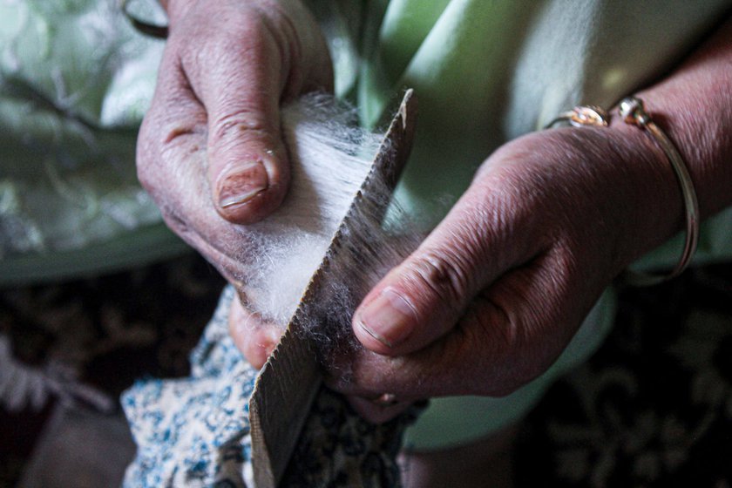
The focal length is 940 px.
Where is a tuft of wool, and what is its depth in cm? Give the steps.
Pixel: (318, 220)
Opposite edges: (321, 350), (339, 102)
Size in pixels = sqrt((339 - 321)^2 + (350 - 102)^2) = 249 px
Physical size: about 7.8 cm
Depth = focal length * physical size / size in pixels = 940 * 7.8 / 249 = 29.4 cm
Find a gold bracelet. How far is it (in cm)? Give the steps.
Pixel: (674, 158)
Opposite edges: (620, 105), (687, 266)
Size in pixels = sqrt((687 - 620)^2 + (266 - 105)^2) = 174 px
Physical size: about 5.8 cm
Depth = focal length * physical size / size in pixels = 940 * 5.8 / 174 = 31.3 cm
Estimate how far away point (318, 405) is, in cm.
31.7
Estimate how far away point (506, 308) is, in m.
0.29
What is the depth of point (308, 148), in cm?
30.6
